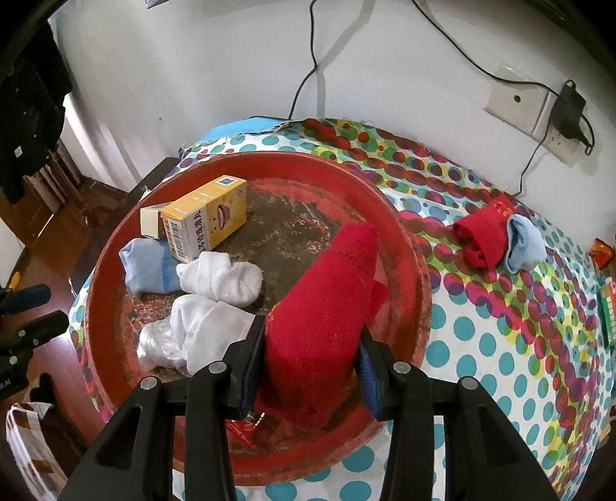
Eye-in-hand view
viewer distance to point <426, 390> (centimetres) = 6.0
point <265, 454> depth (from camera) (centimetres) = 13.4
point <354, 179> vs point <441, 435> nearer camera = point <441, 435>
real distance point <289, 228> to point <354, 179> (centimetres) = 8.6
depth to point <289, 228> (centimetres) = 24.9
